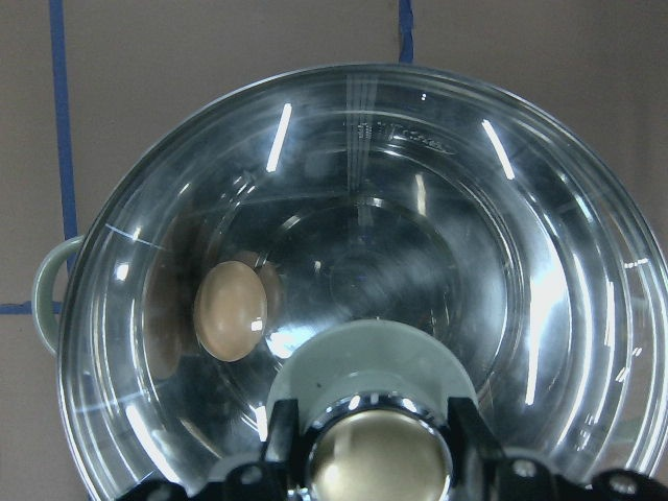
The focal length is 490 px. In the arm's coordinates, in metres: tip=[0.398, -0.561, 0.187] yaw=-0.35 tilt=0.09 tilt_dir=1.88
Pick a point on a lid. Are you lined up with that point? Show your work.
Lid: at (365, 229)
Where the gripper would land: (371, 425)
Offset right in the image ~ 0.000 m
Offset up in the image ~ 0.065 m
Image right, in the arm's axes = (cos(yaw), sin(yaw)) = (cos(-0.35), sin(-0.35)) = (0.939, -0.343)
Image up, in the arm's axes = (-sin(yaw), cos(yaw)) = (0.343, 0.939)
Move = offset right * image right + offset up * image up = 0.000 * (0.939, -0.343) + 0.065 * (0.343, 0.939) = (0.022, 0.061) m
New position = tip + move = (0.398, -0.561) + (0.022, 0.061) = (0.420, -0.500) m
Distance to move = sqrt(0.022**2 + 0.061**2) = 0.065 m
Lined up (within 0.02 m)? 0.065 >= 0.02, so no
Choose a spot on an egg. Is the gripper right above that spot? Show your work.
Egg: at (231, 302)
Where the gripper would land: (371, 425)
Offset right in the image ~ -0.078 m
Offset up in the image ~ 0.026 m
Image right, in the arm's axes = (cos(yaw), sin(yaw)) = (cos(-0.35), sin(-0.35)) = (0.939, -0.343)
Image up, in the arm's axes = (-sin(yaw), cos(yaw)) = (0.343, 0.939)
Move = offset right * image right + offset up * image up = -0.078 * (0.939, -0.343) + 0.026 * (0.343, 0.939) = (-0.064, 0.051) m
New position = tip + move = (0.398, -0.561) + (-0.064, 0.051) = (0.334, -0.510) m
Distance to move = sqrt((-0.064)**2 + 0.051**2) = 0.082 m
Lined up (within 0.02 m)? 0.082 >= 0.02, so no
